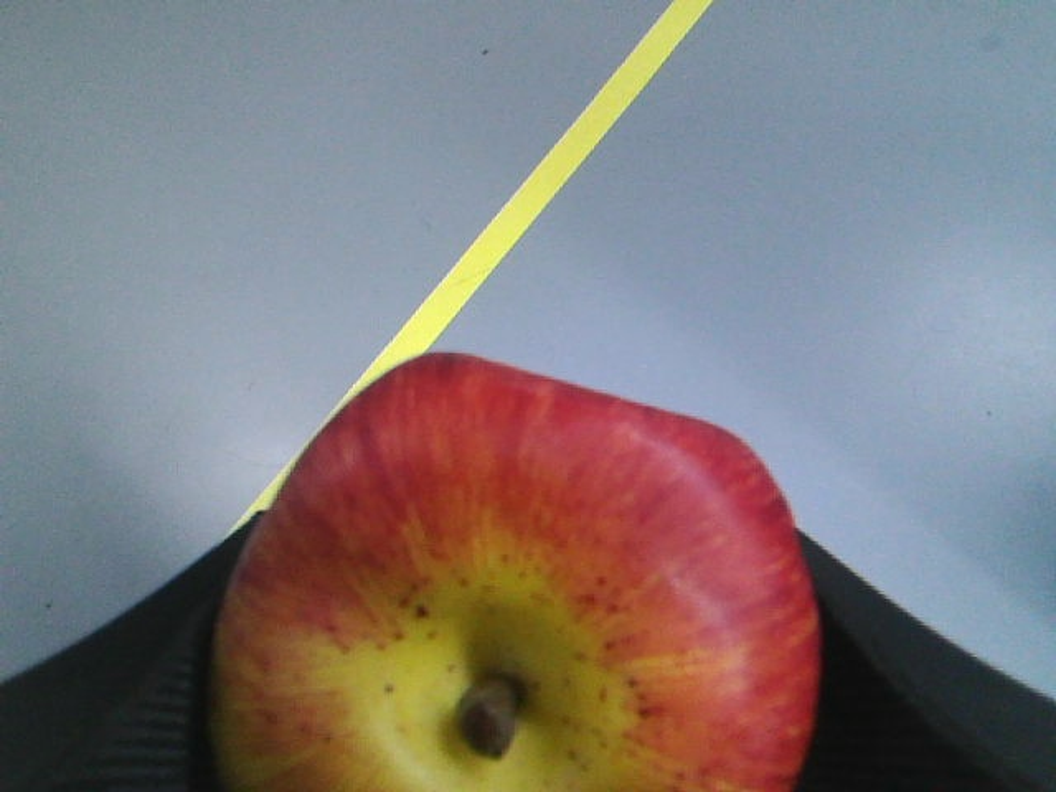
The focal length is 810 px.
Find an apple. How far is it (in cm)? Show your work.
Position in the image: (512, 560)
Edges: (236, 572), (806, 572)
Size in pixels = 806 - 236 = 570 px
Real size ~ 6.0 cm
Depth = focal length * real size / size in pixels = 810 * 6.0 / 570 = 8.5 cm
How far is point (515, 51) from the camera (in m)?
1.414
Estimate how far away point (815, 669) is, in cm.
8.5
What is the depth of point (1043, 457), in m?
1.044
